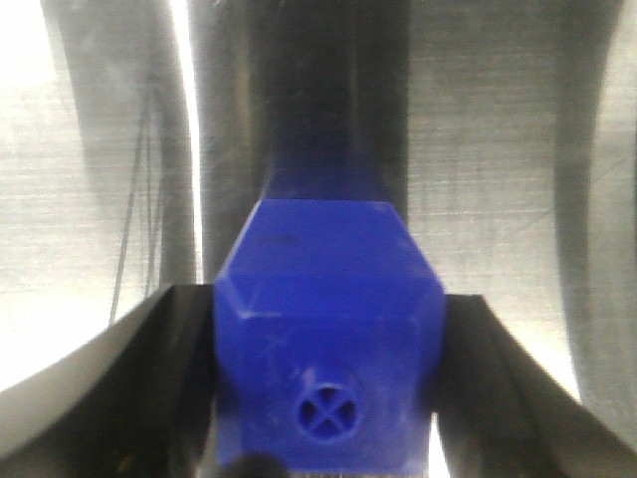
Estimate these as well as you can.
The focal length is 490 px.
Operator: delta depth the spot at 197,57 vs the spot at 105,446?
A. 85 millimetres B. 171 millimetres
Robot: A
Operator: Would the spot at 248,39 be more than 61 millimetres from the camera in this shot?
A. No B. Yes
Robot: B
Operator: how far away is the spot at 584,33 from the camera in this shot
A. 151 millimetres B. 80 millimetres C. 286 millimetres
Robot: A
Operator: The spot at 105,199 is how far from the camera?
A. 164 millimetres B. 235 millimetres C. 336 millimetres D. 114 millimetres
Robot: A
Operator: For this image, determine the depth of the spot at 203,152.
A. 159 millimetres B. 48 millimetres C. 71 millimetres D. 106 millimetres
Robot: A
